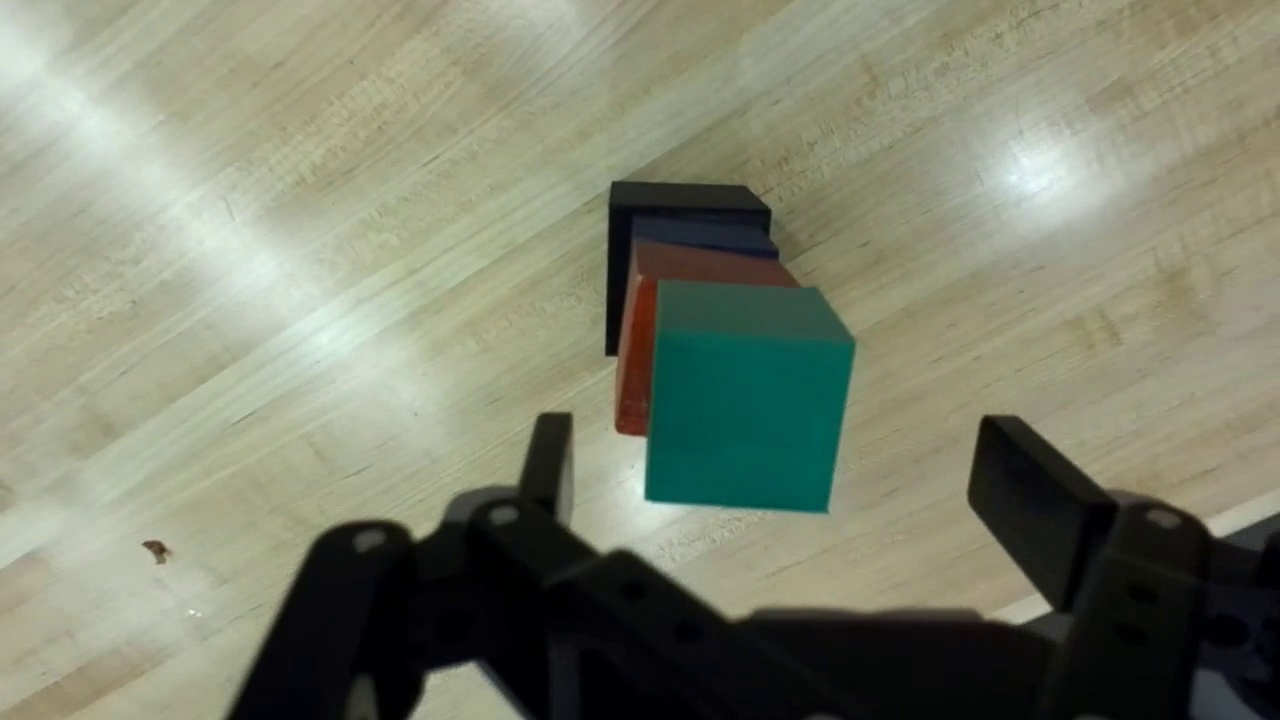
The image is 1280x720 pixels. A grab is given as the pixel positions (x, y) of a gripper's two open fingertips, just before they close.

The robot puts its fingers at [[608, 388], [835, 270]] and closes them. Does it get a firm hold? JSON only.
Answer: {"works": true}

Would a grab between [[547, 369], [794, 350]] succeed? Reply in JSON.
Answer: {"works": false, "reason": "finger_hits_object"}

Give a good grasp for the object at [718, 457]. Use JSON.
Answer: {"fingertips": [[608, 387], [852, 398]]}

